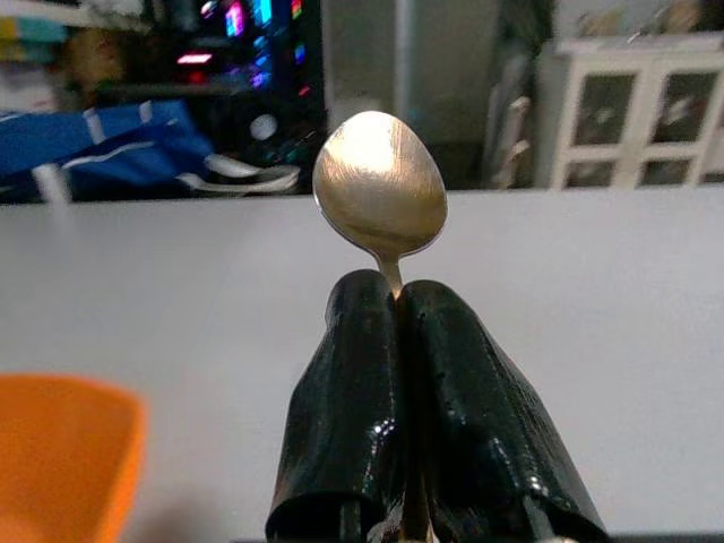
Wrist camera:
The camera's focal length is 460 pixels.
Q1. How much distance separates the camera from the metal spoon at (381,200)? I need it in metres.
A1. 0.125 m

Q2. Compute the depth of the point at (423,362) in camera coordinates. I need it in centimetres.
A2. 7.0 cm

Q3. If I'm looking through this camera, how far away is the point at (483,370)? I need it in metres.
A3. 0.064 m

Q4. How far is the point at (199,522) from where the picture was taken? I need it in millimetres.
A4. 214 mm

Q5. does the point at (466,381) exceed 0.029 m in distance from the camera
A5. yep

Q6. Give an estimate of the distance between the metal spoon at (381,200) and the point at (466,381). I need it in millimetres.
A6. 71 mm

